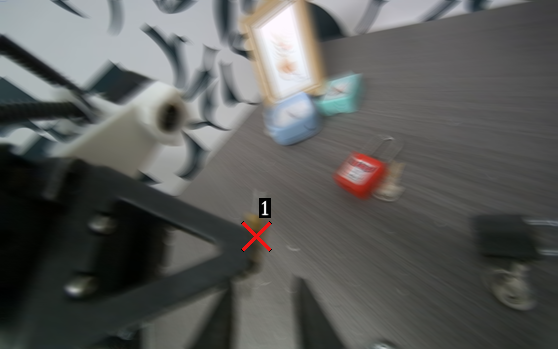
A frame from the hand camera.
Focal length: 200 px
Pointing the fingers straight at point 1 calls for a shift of 0.4 centimeters to the left and 2.1 centimeters up.
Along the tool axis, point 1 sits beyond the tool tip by 1.0 centimeters.
